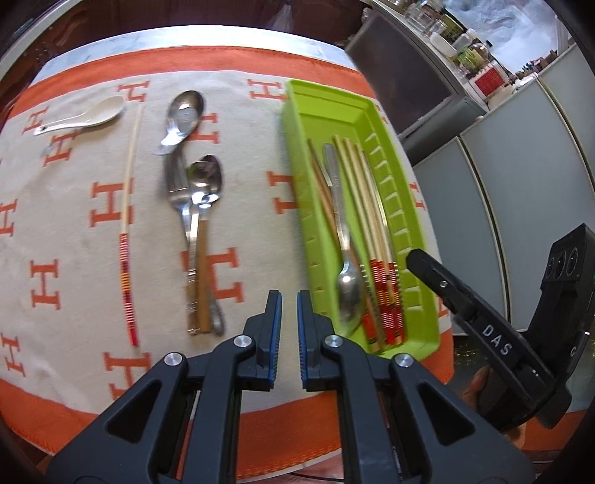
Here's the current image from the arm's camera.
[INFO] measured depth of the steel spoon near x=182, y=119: 19.8cm
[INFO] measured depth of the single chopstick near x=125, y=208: 15.9cm
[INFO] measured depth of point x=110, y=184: 15.8cm
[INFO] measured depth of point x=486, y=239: 43.2cm
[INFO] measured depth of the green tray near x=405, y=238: 21.7cm
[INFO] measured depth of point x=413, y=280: 20.8cm
